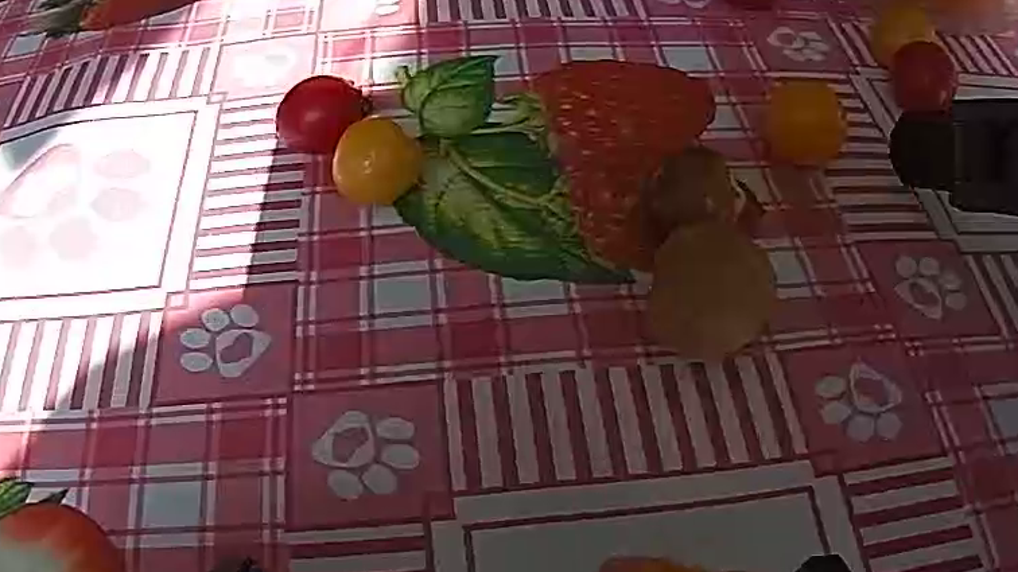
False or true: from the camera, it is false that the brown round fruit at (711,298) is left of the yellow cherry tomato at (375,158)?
true
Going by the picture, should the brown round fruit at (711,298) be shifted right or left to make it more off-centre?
right
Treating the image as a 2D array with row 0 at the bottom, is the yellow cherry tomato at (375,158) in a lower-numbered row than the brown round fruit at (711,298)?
no
